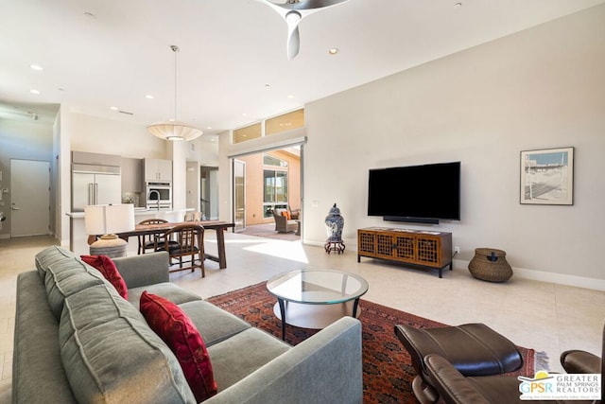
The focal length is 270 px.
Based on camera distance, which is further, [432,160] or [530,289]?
[432,160]

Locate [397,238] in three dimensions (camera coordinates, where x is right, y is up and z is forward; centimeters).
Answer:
(151, -59, 427)

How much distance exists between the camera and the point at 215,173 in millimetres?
11430

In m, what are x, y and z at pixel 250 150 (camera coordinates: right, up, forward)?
(-1.52, 1.50, 7.92)

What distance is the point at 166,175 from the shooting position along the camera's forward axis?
834cm

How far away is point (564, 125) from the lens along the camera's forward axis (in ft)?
11.3

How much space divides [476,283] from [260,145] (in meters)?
6.01

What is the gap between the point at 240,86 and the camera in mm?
5422

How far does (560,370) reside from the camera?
1.82 metres

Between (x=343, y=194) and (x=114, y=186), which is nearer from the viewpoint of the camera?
(x=343, y=194)

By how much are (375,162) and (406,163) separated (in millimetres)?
615

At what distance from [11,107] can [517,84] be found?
10308 millimetres

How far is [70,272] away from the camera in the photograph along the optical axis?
1228 millimetres

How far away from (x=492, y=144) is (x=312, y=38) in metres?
3.01

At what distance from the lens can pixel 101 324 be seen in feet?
2.58

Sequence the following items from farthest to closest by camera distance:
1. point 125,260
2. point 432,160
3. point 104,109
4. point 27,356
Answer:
point 104,109 > point 432,160 > point 125,260 > point 27,356

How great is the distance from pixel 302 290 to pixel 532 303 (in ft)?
8.46

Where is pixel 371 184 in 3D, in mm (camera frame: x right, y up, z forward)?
(1286, 337, 5051)

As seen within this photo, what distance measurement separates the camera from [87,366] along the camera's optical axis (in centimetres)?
63

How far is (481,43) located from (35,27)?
6.11 metres

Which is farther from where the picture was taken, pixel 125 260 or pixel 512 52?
pixel 512 52

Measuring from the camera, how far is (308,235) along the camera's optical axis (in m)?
6.44

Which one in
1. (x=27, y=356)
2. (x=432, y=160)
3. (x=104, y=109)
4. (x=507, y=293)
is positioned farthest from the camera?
(x=104, y=109)
